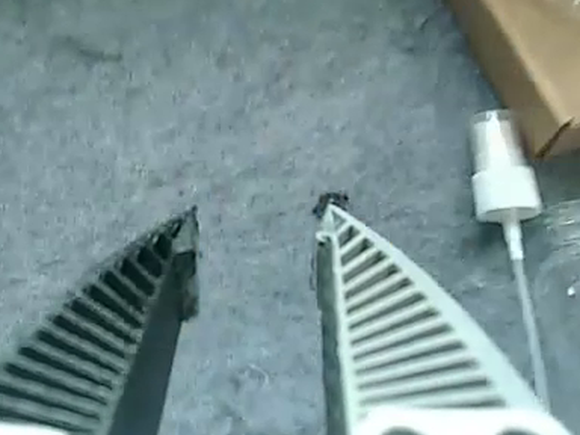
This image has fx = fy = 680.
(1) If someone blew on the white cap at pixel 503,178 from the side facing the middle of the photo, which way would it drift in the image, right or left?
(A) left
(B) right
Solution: (B)
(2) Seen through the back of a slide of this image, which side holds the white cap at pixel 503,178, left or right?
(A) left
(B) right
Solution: (A)
